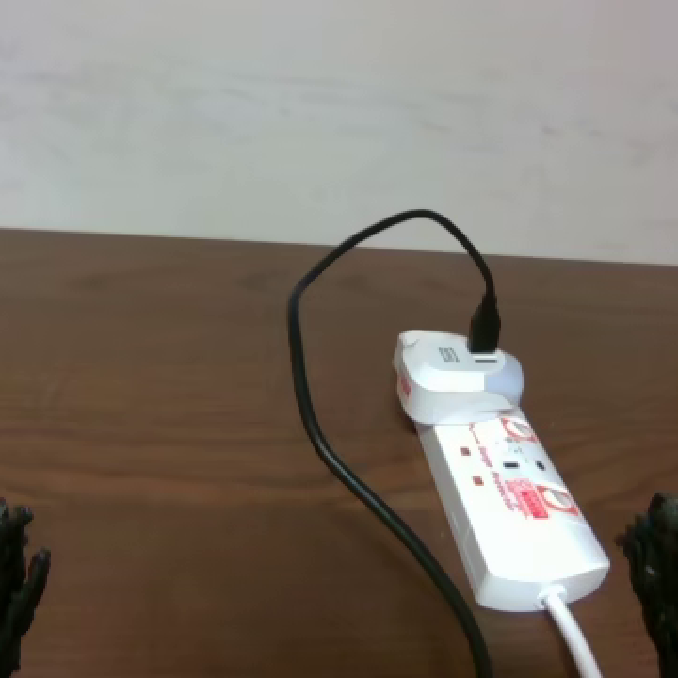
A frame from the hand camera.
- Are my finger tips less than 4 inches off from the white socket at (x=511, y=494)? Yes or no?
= No
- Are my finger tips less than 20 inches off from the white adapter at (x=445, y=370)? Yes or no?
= Yes
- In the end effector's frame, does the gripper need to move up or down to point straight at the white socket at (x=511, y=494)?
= Down
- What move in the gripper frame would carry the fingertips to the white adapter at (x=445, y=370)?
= Right by 2.8 inches, down by 3.5 inches and forward by 9.2 inches
